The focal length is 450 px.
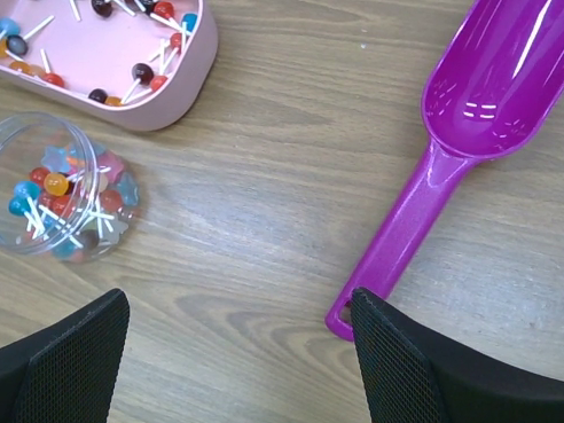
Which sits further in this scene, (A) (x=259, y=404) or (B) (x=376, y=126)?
(B) (x=376, y=126)

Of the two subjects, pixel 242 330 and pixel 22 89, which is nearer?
pixel 242 330

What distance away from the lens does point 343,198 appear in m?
0.277

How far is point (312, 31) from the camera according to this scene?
306mm

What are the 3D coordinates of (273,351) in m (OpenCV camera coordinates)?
(-0.005, 0.083, 0.263)

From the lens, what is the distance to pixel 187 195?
295 mm

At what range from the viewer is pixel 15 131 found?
10.38 inches

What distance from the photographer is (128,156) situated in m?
0.310

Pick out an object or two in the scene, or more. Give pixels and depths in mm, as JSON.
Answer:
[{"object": "table", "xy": [264, 189], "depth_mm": 287}]

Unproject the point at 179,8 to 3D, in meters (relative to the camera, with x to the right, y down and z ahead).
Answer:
(-0.072, -0.142, 0.318)

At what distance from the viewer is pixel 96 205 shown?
0.903ft

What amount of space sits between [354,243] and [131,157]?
16.3cm

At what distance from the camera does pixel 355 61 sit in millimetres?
295

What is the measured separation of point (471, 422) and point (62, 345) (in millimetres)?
82

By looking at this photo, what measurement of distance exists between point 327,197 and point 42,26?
261 mm

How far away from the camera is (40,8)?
351mm

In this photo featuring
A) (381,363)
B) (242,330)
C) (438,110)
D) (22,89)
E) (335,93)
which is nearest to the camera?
(381,363)

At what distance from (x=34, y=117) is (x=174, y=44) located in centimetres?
10.5
